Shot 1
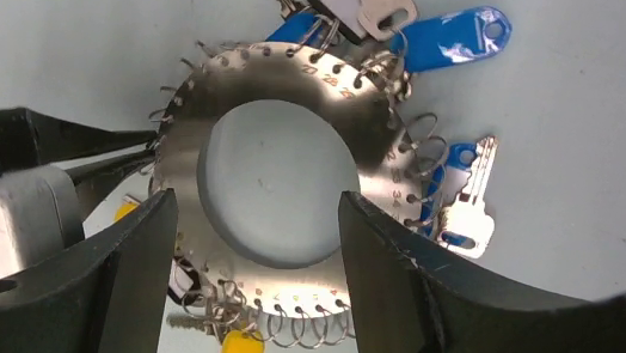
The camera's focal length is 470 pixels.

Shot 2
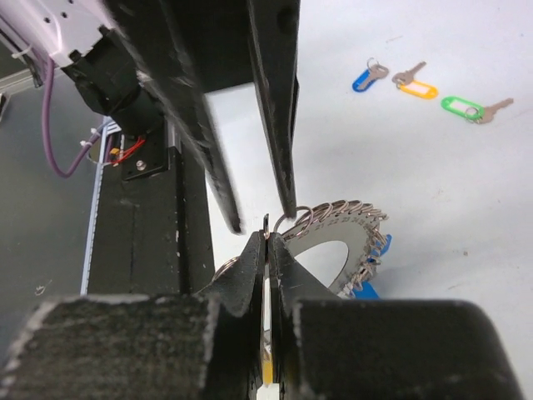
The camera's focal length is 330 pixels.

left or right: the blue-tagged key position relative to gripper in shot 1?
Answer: right
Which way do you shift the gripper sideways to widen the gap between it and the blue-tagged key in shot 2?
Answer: left
